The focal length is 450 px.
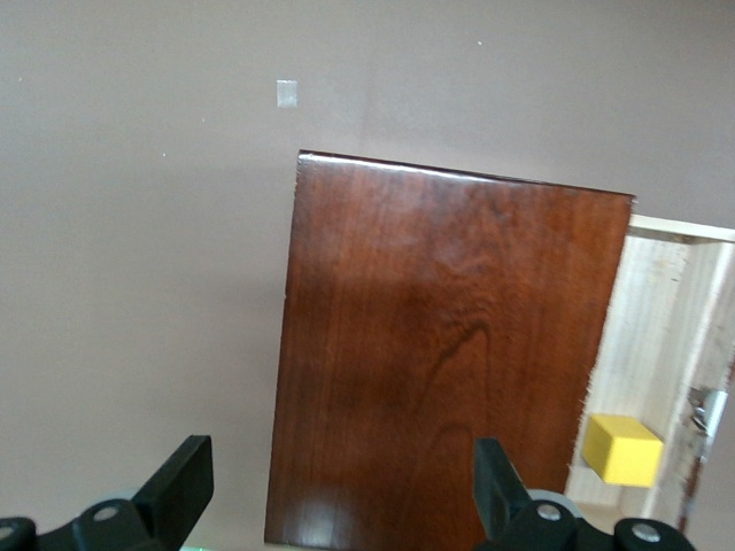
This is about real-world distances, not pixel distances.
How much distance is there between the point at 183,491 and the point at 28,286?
589mm

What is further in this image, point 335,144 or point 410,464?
point 335,144

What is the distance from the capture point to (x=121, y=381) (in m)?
0.592

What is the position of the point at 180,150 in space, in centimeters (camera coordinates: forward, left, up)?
(53.4, 22.9, 15.6)

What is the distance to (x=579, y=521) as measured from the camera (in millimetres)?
104

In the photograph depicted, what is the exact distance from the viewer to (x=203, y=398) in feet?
1.953

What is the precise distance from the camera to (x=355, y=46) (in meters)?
0.508

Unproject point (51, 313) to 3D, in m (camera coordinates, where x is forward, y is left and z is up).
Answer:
(0.575, 0.417, -0.044)

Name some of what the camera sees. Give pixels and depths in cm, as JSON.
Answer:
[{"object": "block", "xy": [623, 448], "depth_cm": 42.0}]

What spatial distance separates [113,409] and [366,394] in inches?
16.83

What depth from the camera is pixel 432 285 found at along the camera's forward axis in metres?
0.346

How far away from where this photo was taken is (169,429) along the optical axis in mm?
604

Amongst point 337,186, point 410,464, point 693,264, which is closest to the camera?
point 337,186

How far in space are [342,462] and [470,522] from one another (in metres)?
0.127

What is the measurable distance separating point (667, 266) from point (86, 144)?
661mm

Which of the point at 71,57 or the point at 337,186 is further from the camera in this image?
the point at 71,57

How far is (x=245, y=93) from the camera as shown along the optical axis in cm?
52.0

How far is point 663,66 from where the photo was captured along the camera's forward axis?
20.02 inches
